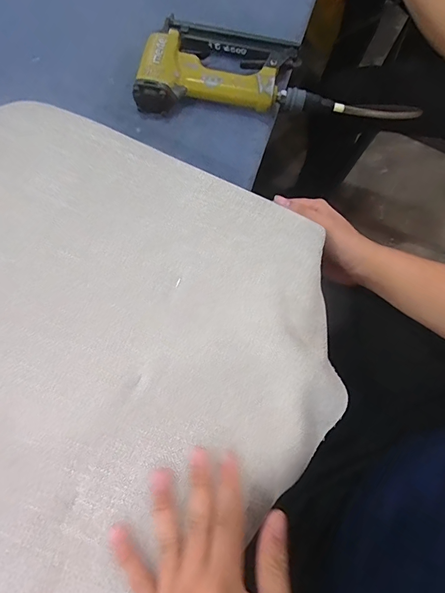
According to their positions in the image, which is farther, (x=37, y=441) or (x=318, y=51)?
(x=318, y=51)

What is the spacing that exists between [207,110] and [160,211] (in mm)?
198

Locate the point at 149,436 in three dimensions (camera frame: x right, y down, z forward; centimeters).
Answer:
(-6.4, 12.2, 32.6)

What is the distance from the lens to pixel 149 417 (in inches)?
12.98

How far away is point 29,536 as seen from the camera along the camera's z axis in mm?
301

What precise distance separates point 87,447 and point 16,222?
0.22 metres

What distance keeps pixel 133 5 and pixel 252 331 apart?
0.51 meters

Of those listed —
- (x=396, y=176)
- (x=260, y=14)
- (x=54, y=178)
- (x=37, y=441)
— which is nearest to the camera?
(x=37, y=441)

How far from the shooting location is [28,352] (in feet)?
1.07

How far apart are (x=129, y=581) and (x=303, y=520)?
203 mm

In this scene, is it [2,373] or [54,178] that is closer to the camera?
[2,373]

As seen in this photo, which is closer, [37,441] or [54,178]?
[37,441]

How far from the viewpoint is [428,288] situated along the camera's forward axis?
0.42 meters

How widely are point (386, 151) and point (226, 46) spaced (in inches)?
41.95

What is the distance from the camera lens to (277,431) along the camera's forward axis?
0.34 metres

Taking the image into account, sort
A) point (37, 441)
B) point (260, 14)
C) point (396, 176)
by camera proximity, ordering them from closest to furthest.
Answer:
point (37, 441)
point (260, 14)
point (396, 176)

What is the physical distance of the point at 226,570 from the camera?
270 mm

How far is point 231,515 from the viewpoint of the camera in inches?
11.65

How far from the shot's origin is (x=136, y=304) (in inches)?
13.83

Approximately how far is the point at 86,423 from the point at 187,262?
171 millimetres

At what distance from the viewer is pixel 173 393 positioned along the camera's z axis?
0.34m

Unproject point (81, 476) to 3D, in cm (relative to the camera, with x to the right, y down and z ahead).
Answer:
(-11.8, 15.1, 31.4)

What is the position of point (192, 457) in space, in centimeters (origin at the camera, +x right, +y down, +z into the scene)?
(-2.5, 13.6, 31.7)
